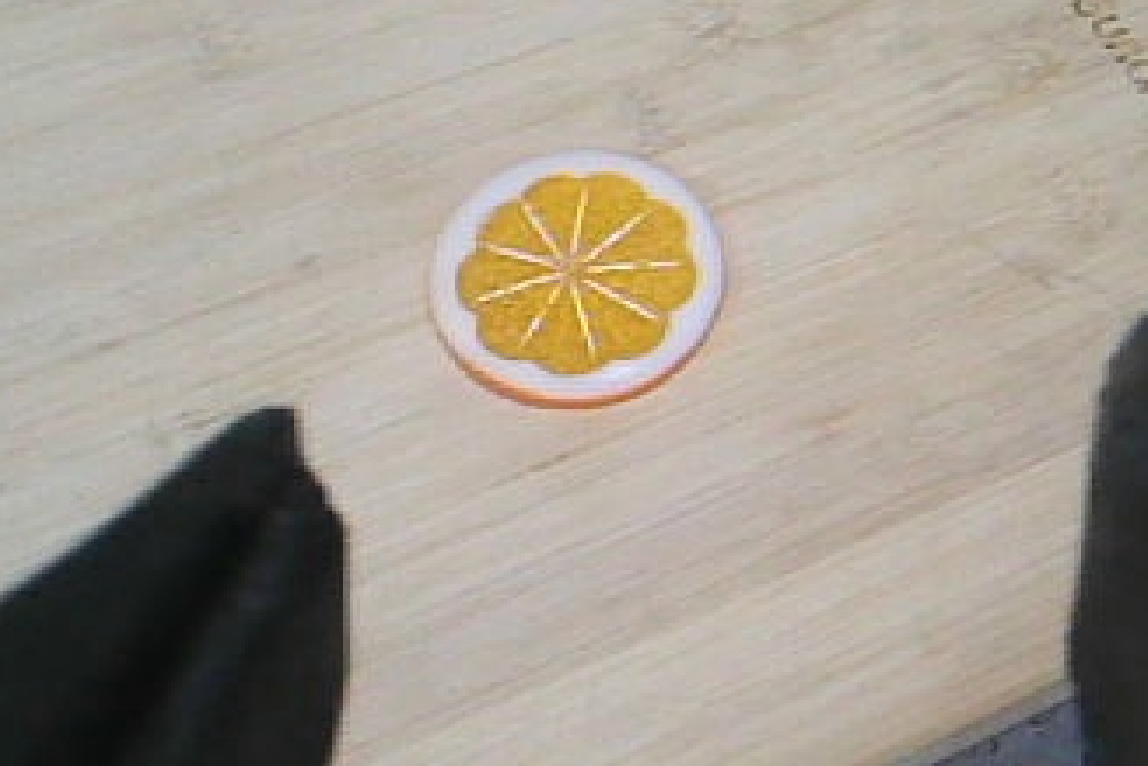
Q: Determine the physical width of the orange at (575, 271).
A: 55 millimeters.
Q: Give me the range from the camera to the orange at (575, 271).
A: 333 millimeters.
